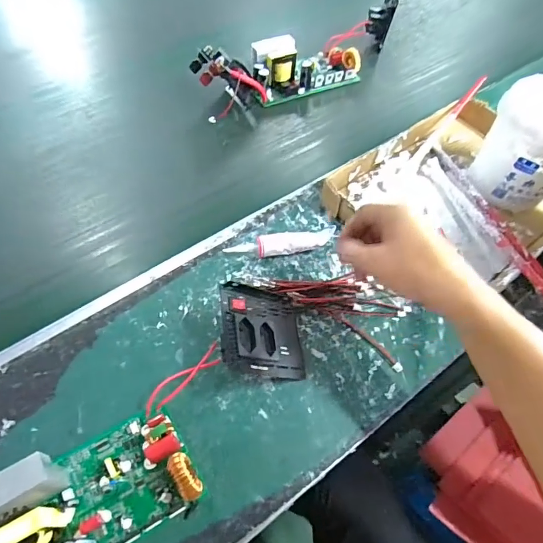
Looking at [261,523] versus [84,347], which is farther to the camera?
[84,347]

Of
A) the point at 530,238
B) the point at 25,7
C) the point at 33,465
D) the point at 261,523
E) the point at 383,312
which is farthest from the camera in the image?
the point at 25,7

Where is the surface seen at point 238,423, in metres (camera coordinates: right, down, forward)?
(-0.032, 0.146, 0.388)

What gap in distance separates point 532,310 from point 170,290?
1.473ft

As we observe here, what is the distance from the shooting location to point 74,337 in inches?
16.86

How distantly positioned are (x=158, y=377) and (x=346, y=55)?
0.624 meters

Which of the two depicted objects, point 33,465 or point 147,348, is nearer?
point 33,465

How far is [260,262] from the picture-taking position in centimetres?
49.8

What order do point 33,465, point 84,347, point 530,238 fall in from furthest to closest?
point 530,238
point 84,347
point 33,465

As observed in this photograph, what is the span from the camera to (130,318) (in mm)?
443

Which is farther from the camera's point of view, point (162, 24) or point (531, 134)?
point (162, 24)

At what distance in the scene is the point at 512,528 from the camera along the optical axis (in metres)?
0.727

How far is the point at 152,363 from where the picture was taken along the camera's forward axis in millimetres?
416

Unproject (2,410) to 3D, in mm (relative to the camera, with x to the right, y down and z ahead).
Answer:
(-258, 133, 380)

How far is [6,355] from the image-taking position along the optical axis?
1.374ft

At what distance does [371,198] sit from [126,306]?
13.47 inches

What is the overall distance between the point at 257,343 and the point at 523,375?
21.5 centimetres

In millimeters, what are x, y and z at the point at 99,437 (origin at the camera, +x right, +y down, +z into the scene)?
(-159, 154, 369)

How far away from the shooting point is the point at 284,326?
1.442 ft

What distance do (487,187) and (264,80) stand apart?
0.373 meters

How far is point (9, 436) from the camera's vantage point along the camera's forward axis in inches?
14.51

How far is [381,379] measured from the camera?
42.5 cm

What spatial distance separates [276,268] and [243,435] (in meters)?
0.195
